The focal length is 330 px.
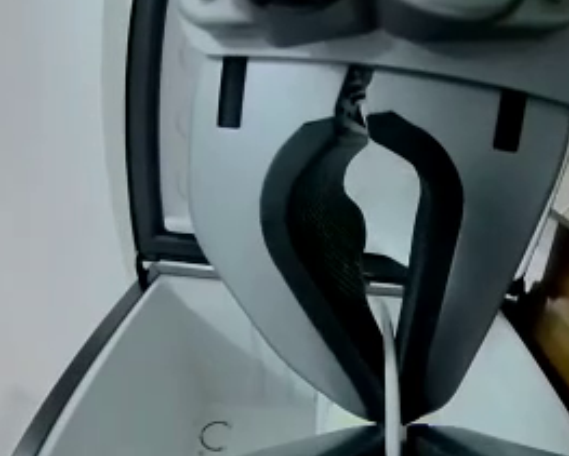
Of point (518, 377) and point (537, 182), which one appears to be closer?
point (537, 182)

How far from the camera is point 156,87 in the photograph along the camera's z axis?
0.339 m

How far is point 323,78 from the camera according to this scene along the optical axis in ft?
0.278

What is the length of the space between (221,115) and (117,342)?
0.310 meters

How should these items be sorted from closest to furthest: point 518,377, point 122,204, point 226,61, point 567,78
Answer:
point 567,78 < point 226,61 < point 518,377 < point 122,204

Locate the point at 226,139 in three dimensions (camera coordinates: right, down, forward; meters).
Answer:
(-0.018, -0.026, 0.100)

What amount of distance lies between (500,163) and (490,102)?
0.016 m

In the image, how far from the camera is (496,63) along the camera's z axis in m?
0.063

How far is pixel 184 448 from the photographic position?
38.2 cm

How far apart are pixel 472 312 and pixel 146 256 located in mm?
363

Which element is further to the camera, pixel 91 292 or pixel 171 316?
pixel 91 292

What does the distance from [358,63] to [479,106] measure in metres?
0.033

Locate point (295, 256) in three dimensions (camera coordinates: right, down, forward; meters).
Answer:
(0.003, 0.009, 0.102)

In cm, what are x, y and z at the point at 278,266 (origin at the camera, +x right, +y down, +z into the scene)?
(-0.2, 1.2, 10.4)

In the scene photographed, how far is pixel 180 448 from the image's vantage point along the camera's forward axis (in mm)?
380

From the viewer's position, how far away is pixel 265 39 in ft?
0.260

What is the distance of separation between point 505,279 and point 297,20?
88 mm

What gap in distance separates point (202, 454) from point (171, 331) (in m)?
0.162

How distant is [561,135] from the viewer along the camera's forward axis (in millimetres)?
64

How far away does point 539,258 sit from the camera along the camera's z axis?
11.62 inches

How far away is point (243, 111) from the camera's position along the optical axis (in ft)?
0.313

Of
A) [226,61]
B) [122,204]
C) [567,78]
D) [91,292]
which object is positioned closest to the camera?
[567,78]
